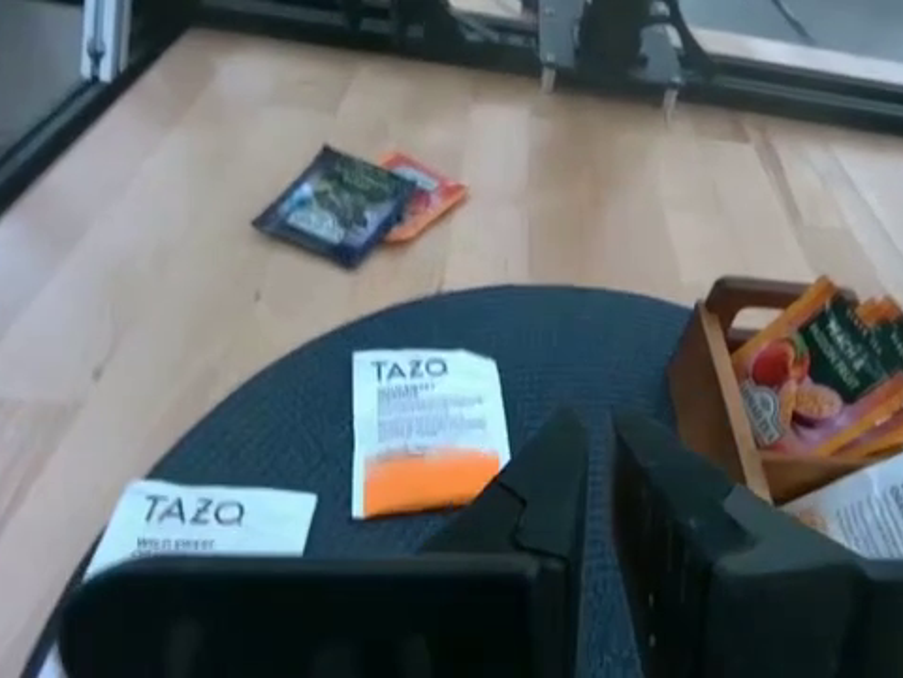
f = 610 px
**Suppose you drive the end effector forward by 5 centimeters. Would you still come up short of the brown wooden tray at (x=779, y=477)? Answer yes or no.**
yes

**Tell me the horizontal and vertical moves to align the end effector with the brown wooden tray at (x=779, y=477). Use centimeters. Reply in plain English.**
For a straight-on approach to the brown wooden tray at (x=779, y=477), shift the end effector 8.2 centimeters right and 8.0 centimeters down.

